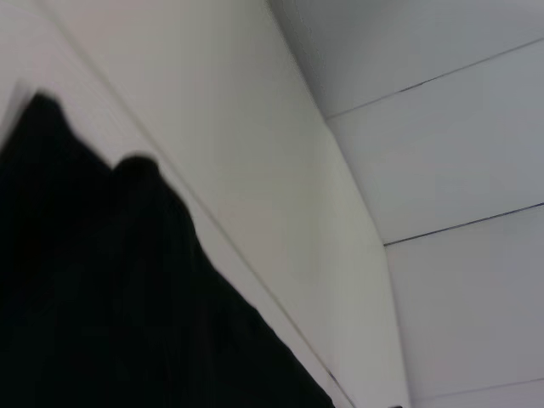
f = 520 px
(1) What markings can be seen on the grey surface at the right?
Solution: It has thin, dark, roughly parallel lines running across it.
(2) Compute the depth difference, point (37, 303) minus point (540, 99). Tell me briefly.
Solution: Approximately -80.1 cm.
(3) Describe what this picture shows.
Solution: A tilted, slightly blurry view shows a dark shape at the lower left, a pale off-white surface running diagonally through the middle, and a grey panelled surface at the right.
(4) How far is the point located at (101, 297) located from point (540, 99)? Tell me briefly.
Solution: Looks like 100.8 cm.
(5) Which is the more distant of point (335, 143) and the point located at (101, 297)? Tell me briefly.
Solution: Point (335, 143), I'd say.
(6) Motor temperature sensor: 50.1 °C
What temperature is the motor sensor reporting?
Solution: The motor temperature sensor reads 50.1 °C.
